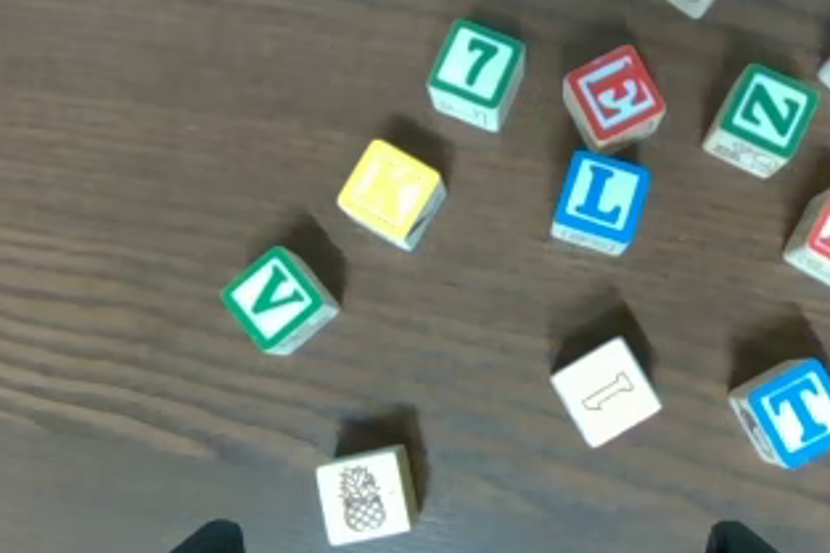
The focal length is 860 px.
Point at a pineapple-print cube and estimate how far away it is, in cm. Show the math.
Location: (366, 482)
Edge pixels: (324, 505), (414, 486)
Span in the image = √((414 − 324)² + (505 − 486)²) = 92 px
Real span ≈ 3.4 cm
Distance from the camera = focal length × real span ÷ span in the image = 860 × 3.4 ÷ 92 = 31.8 cm
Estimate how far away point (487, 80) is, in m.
0.331
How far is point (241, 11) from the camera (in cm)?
37.4
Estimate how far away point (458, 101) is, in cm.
33.6
